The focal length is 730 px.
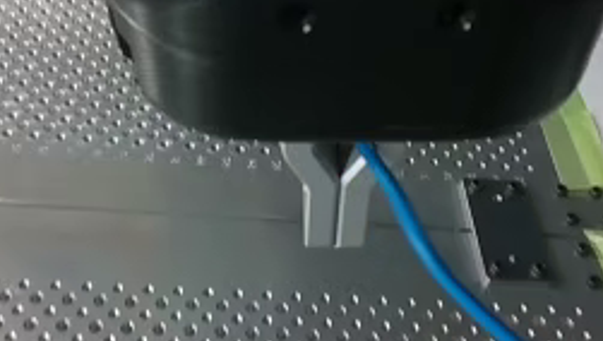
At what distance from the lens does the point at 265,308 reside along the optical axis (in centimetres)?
48.2

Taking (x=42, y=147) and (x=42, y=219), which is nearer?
(x=42, y=219)

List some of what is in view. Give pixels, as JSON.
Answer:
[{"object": "cable", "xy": [493, 325]}]

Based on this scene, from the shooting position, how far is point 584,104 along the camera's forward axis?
683mm

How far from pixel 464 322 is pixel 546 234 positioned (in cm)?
11.5

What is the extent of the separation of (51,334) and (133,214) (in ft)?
0.35

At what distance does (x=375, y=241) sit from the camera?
1.760 ft

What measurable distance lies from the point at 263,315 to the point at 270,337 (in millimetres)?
17

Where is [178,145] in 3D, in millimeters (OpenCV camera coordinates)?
(-97, -20, 576)

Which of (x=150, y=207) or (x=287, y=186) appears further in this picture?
(x=287, y=186)

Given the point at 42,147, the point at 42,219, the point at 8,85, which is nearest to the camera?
the point at 42,219

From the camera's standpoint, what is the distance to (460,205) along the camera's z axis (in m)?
0.57

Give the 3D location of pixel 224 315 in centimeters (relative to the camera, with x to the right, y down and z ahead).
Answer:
(-5.0, 9.5, 47.4)

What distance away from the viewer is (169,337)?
45.8 centimetres

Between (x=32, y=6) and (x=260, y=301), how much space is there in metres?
0.37

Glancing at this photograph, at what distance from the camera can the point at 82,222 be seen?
1.674 feet

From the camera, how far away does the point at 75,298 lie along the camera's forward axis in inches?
18.42

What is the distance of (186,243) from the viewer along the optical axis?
1.676ft
